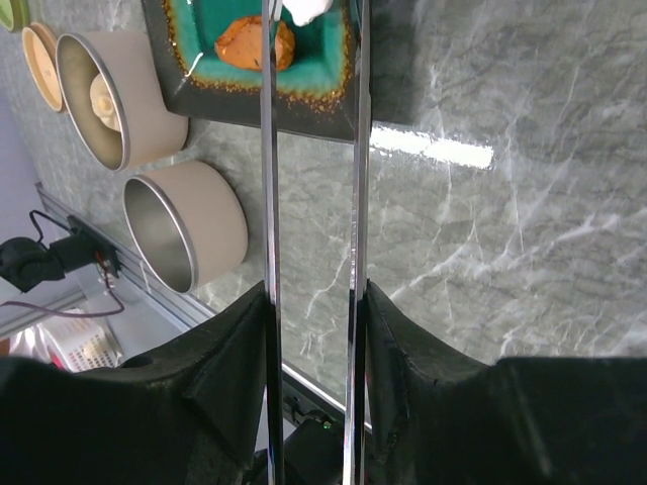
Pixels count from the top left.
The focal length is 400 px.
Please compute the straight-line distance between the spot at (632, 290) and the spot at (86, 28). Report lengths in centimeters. 54.2
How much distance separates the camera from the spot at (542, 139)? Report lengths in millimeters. 178
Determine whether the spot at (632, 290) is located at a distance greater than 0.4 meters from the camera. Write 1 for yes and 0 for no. 0
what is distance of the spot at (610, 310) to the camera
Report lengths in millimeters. 187
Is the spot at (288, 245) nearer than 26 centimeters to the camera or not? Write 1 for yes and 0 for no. 0
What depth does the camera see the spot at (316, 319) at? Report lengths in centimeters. 35.5
